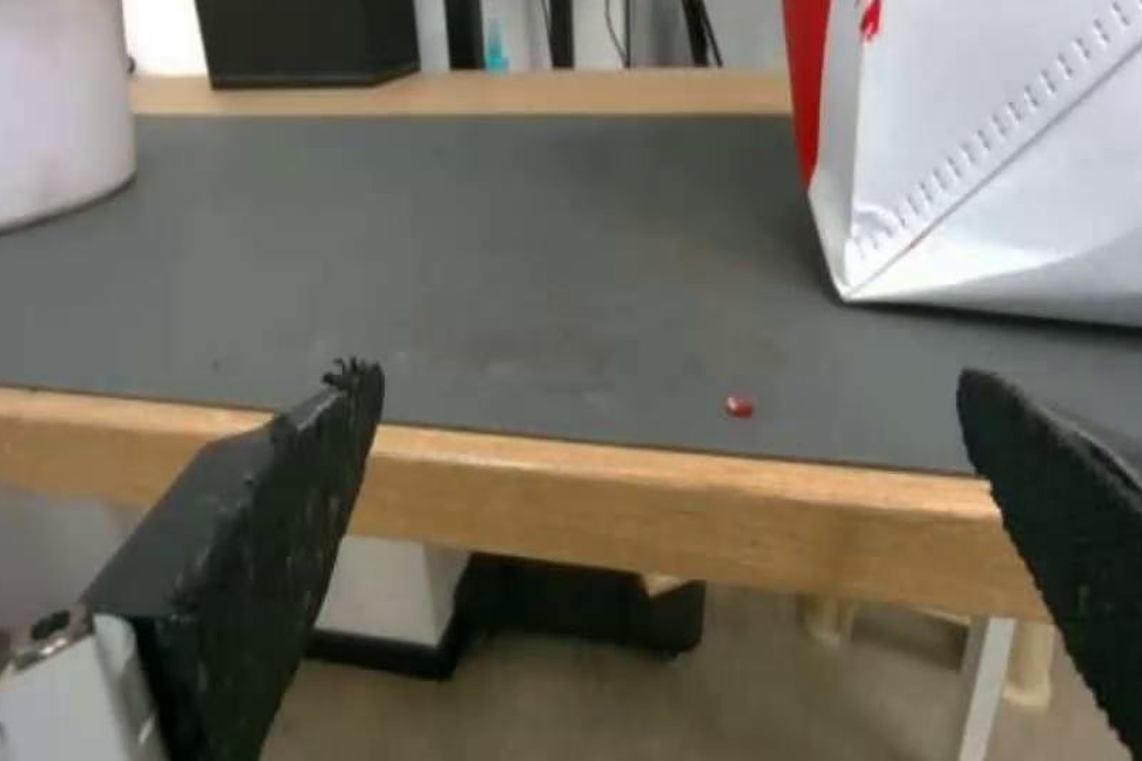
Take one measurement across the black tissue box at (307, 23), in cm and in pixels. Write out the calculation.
Physical size ≈ 22.7 cm
Edges: (201, 28), (414, 20)
Apparent size = √((414 - 201)² + (28 - 20)²) = 213 px
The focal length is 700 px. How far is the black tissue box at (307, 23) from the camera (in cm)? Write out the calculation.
Depth = focal length · physical size / apparent size = 700 · 22.7 / 213 = 74.6 cm
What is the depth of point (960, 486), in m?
0.195
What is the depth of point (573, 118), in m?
0.562
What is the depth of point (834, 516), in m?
0.197
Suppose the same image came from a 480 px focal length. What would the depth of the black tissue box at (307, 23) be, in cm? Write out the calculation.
Depth = focal length · physical size / apparent size = 480 · 22.7 / 213 = 51.2 cm
